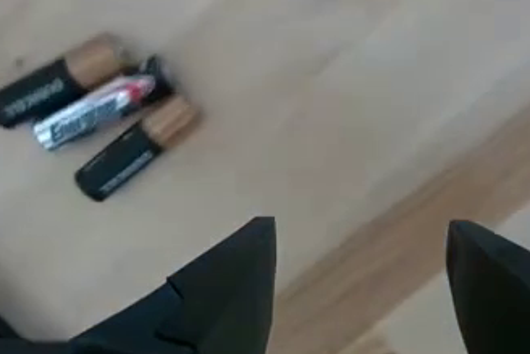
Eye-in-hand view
- Which direction, right or left, takes the gripper farther from the dark copper-tipped battery at pixel (164, 126)?
A: left
B: right
- B: right
- From the camera's view, is the dark copper-ended battery at pixel (60, 83) positioned to the right of the gripper?
A: Yes
B: No
- B: No
- Sideways direction to move the gripper toward the silvery battery at pixel (110, 102)?
A: right
B: left
- B: left
- which way vertically in the image should the gripper go to move toward the dark copper-ended battery at pixel (60, 83), down or up?
A: up
B: down
- A: up
- Which way in the image should the gripper move, vertically, to back off from the silvery battery at pixel (110, 102)? Pick up or down.
A: up
B: down
- B: down
- Would the gripper's fingertips be past the dark copper-ended battery at pixel (60, 83) after a 11 centimetres push forward?
A: Yes
B: No
- A: Yes
